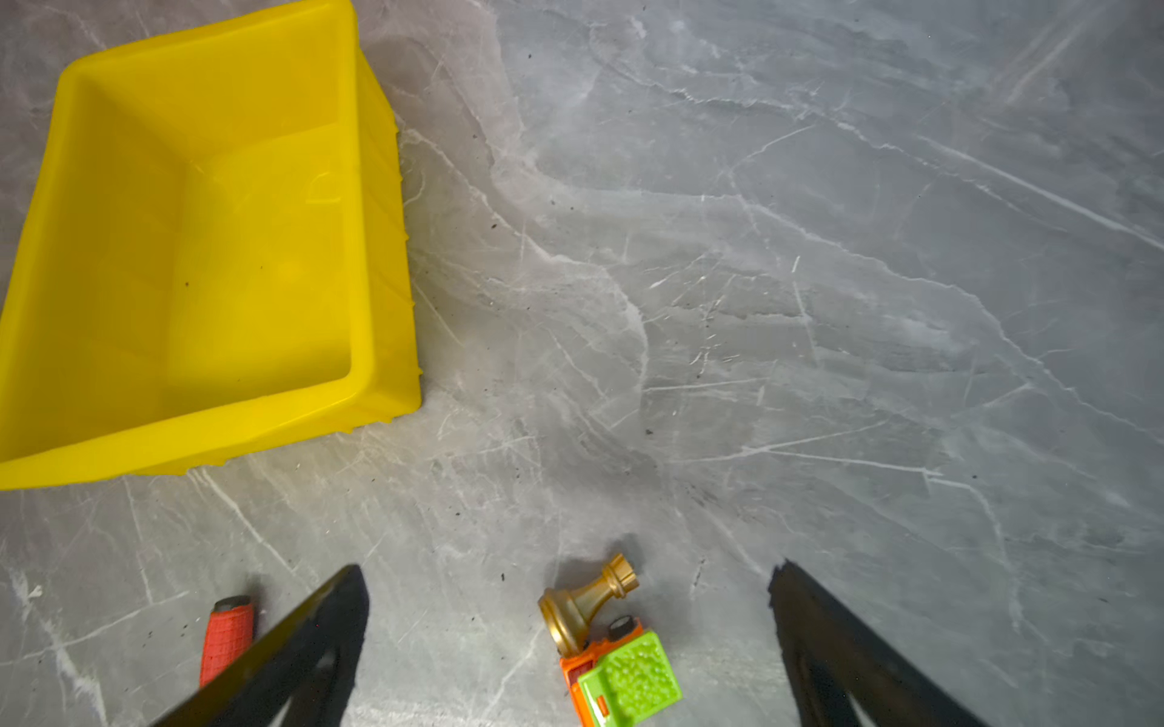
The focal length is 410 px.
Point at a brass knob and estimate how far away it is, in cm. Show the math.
Pixel: (567, 607)
Edge pixels: (548, 628), (638, 584)
Apparent span = sqrt((638 - 548)^2 + (628 - 584)^2) = 100 px
Real span: about 4.6 cm
Distance from the camera = focal length * real span / apparent span = 410 * 4.6 / 100 = 18.9 cm
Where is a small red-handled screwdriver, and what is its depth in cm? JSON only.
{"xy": [232, 617], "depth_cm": 20.2}
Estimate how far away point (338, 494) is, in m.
0.23
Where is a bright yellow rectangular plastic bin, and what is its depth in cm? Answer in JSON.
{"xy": [208, 331], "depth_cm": 26.4}
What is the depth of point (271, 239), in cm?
28.2
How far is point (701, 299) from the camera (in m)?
0.25
